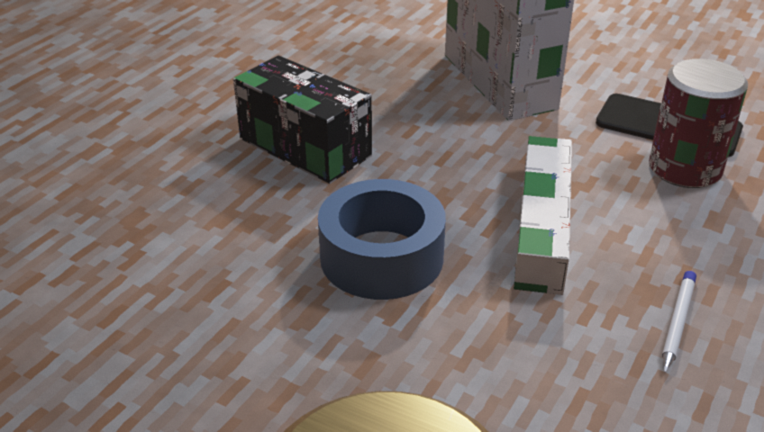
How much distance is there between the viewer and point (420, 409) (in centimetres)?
23.5

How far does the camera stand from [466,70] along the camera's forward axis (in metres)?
1.070

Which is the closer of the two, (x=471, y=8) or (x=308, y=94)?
(x=308, y=94)

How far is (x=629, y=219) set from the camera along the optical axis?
0.856m

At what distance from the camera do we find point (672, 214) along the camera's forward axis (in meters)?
0.861

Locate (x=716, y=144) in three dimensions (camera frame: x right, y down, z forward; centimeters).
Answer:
(32.2, -6.9, 86.0)

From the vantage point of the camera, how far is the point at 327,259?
0.773m

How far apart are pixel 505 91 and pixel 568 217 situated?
24.1 centimetres

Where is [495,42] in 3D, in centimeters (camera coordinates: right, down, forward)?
(12.4, -19.1, 98.2)

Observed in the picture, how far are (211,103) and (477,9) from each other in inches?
12.69

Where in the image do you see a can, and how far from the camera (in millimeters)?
[697,122], 847 millimeters

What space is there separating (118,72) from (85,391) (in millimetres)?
516

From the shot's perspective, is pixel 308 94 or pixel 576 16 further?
pixel 576 16

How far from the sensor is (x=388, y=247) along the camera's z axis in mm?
748

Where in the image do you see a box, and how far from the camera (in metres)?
[544, 217], 0.790 metres

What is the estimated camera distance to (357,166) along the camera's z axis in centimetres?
92.7

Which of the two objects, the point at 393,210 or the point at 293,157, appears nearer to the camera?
the point at 393,210

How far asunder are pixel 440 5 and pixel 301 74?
380 millimetres

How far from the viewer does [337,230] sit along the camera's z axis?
0.766 m
